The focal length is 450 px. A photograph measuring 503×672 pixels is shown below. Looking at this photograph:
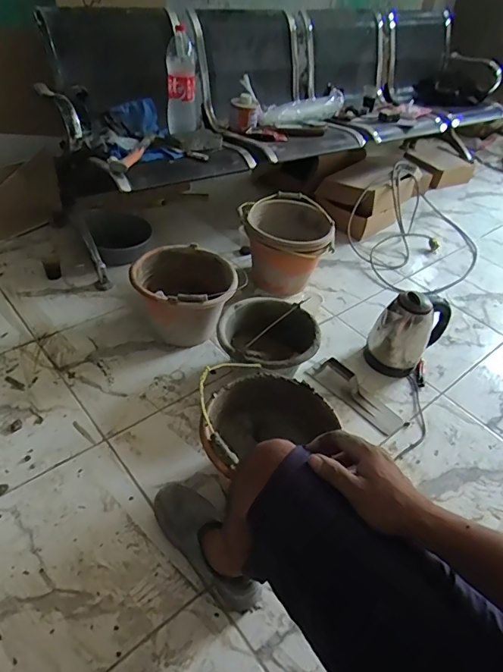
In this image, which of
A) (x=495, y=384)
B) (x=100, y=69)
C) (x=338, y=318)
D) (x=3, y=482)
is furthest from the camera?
(x=100, y=69)

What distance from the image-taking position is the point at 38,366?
1203 millimetres

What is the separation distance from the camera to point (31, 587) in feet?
2.673

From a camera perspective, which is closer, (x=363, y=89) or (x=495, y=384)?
(x=495, y=384)

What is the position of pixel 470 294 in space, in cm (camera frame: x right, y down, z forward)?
(81.2, -15.3, 168.7)

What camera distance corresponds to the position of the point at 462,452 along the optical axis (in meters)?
1.135

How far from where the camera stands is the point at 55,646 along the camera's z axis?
753 mm

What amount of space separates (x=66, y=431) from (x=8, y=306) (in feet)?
1.755

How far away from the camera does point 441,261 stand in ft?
6.041

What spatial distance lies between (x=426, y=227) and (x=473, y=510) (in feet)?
4.479

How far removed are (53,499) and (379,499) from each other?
0.751 meters

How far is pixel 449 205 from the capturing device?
2.289 metres

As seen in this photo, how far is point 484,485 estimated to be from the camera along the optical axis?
1071 millimetres

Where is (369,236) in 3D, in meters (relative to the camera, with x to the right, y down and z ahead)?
(0.506, -0.428, 1.952)

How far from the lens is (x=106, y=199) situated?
1679 millimetres

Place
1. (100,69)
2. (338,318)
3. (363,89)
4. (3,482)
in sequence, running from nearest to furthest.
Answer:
(3,482)
(338,318)
(100,69)
(363,89)

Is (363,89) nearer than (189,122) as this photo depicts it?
No

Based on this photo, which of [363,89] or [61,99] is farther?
[363,89]

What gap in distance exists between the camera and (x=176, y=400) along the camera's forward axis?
1174mm

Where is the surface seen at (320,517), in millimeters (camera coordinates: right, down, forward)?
(72, 188, 469)

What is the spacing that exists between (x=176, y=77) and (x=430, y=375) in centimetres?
123.2

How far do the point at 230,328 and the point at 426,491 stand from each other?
0.622 m

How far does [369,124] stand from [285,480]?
1914 millimetres
